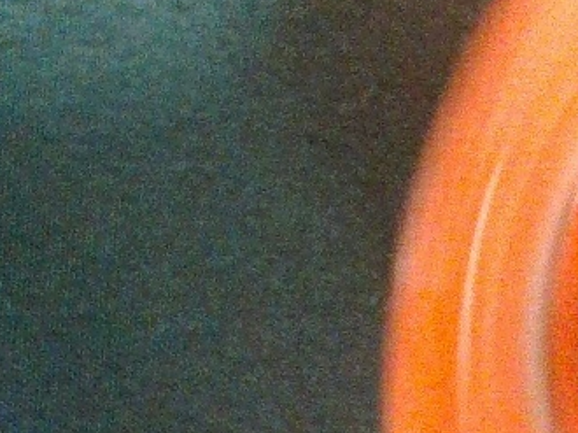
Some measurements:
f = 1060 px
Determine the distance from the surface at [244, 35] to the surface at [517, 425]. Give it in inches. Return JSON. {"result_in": 2.1}
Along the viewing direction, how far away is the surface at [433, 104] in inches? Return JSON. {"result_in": 4.6}
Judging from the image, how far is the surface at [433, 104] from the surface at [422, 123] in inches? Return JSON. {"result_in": 0.1}
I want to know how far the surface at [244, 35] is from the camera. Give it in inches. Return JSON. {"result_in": 4.6}
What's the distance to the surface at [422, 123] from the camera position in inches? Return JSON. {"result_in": 4.6}
